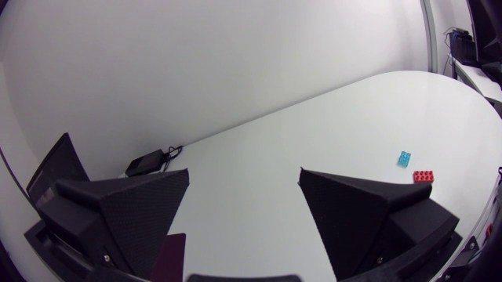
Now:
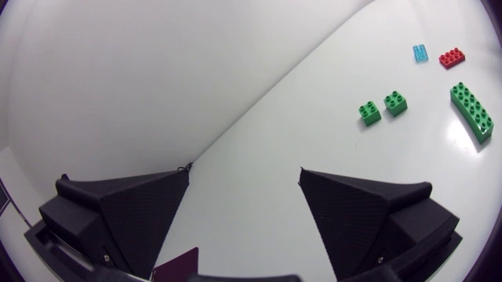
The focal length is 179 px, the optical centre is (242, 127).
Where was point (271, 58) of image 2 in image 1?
[288, 85]
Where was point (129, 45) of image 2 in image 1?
[164, 18]
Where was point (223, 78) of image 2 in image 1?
[241, 86]
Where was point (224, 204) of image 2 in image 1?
[216, 204]
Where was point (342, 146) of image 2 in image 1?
hidden
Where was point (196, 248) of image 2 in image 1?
[183, 234]
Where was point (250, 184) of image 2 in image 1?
[242, 197]
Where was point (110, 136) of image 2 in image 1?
[113, 96]
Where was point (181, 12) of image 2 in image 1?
[228, 8]
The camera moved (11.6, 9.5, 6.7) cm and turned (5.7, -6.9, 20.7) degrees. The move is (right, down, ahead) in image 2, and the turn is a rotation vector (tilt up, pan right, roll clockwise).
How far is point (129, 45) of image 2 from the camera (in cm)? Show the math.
In image 1: (164, 18)
Lens distortion: too large to triangulate
Depth by eye ≈ 60.9 cm
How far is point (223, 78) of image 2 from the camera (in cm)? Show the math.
In image 1: (241, 86)
Lens distortion: small
With the camera's turn undone = (241, 86) rotated by (-5.7, 6.9, -20.7) degrees = (251, 103)
Disparity in x = 251 - 223 = 28 px
Pixels from centre = 251 - 242 = 9 px
Depth = (focal length × move right - pixels from centre × move ahead) / disparity = (179 × 11.6 - 9 × 6.7) / 28 = (2076.4 - 60.3) / 28 = 2016.1 / 28 = 72.0 cm
